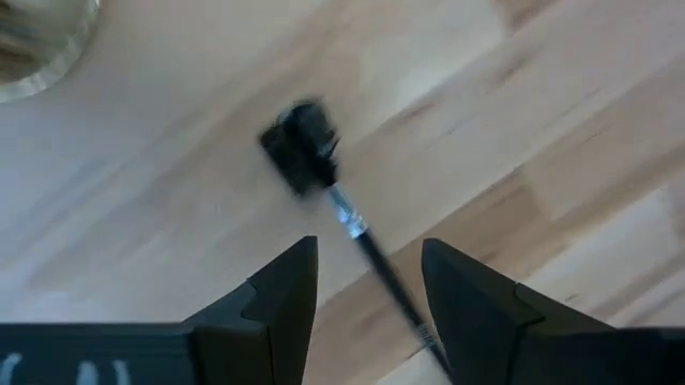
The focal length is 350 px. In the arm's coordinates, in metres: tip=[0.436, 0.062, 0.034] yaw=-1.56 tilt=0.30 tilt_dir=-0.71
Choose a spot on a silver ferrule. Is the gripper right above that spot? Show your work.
Silver ferrule: at (350, 218)
Spot straight below the gripper: (360, 239)
Offset right in the image ~ -0.004 m
Offset up in the image ~ 0.008 m
Image right, in the arm's axes = (cos(yaw), sin(yaw)) = (cos(-1.56), sin(-1.56)) = (0.011, -1.000)
Image up, in the arm's axes = (-sin(yaw), cos(yaw)) = (1.000, 0.011)
Move = offset right * image right + offset up * image up = -0.004 * (0.011, -1.000) + 0.008 * (1.000, 0.011) = (0.008, 0.004) m
Target = tip + move = (0.436, 0.062) + (0.008, 0.004) = (0.444, 0.066) m
Distance to move = sqrt(0.008**2 + 0.004**2) = 0.009 m
Lined up (within 0.02 m)? 0.009 < 0.02, so yes
